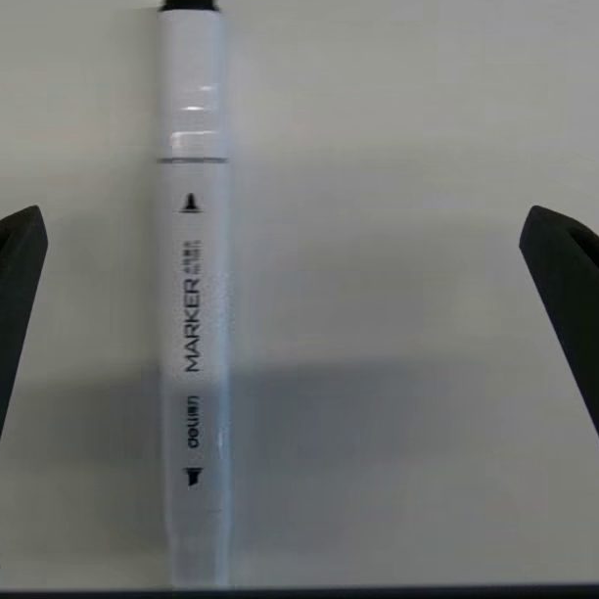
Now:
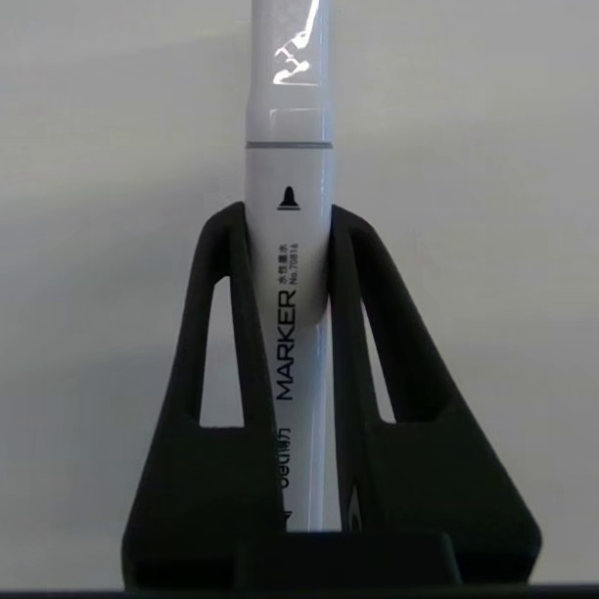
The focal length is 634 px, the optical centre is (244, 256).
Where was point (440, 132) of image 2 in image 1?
[381, 141]
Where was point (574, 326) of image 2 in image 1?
[499, 363]
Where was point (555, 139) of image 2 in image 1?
[500, 163]
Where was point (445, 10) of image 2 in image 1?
[400, 11]
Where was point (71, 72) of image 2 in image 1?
out of view
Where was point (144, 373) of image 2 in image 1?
[32, 364]
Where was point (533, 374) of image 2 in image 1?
[451, 409]
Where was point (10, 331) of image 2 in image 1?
out of view
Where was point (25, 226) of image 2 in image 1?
out of view
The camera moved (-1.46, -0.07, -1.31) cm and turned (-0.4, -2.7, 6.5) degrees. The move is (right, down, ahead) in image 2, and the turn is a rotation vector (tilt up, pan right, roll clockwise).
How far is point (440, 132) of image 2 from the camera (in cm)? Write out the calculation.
Same point in image 1: (381, 141)
Lens distortion: small
With the camera's turn undone = (381, 141) rotated by (0.4, 2.7, -6.5) degrees = (398, 118)
Parallax in x = 398 − 440 = -42 px
Pixels from centre = 398 − 244 = 154 px
Depth = (focal length × move right − pixels from centre × move ahead) ÷ parallax = (634 × (-1.46) − 154 × (-1.31)) ÷ (-42) = (-925.64 − (-201.74)) ÷ (-42) = -723.9 ÷ (-42) = 17.2 cm
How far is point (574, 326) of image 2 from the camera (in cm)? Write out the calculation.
Same point in image 1: (499, 363)
Lens distortion: small
With the camera's turn undone = (499, 363) rotated by (0.4, 2.7, -6.5) degrees = (545, 329)
Parallax in x = 545 − 574 = -29 px
Pixels from centre = 545 − 244 = 301 px
Depth = (focal length × move right − pixels from centre × move ahead) ÷ parallax = (634 × (-1.46) − 301 × (-1.31)) ÷ (-29) = (-925.64 − (-394.31)) ÷ (-29) = -531.33 ÷ (-29) = 18.3 cm
